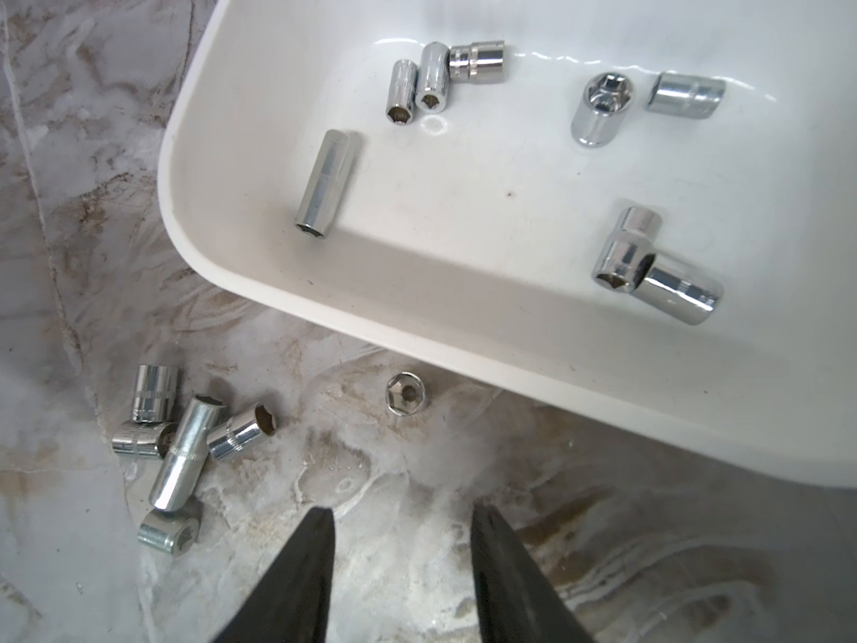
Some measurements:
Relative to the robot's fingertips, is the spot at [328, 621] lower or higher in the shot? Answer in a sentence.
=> The spot at [328, 621] is lower in the shot.
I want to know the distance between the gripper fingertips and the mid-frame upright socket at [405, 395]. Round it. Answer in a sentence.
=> The mid-frame upright socket at [405, 395] is located 7 centimetres from the end effector's fingertips.
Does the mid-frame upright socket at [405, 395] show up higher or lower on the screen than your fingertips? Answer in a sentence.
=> In the frame, the mid-frame upright socket at [405, 395] appears higher than the fingertips.
